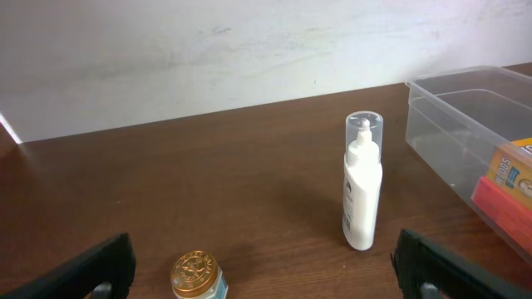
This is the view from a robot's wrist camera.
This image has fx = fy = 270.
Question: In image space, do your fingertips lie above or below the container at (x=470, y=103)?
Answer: Below.

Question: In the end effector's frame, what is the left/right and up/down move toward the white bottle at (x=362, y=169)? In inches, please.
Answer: 3.2 in right, 1.6 in down.

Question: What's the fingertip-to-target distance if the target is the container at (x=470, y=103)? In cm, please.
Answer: Roughly 44.9 cm.

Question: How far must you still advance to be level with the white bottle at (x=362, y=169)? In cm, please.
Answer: Roughly 12.5 cm.

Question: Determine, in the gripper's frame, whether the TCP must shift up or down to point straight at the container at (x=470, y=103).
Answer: Down.

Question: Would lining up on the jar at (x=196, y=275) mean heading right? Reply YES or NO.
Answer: NO.

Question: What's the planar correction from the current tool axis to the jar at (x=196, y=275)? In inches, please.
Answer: 2.2 in left, 4.6 in down.

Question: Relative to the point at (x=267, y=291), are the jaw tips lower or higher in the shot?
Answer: Higher.

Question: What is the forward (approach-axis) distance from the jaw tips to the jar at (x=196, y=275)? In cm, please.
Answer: Roughly 8.1 cm.

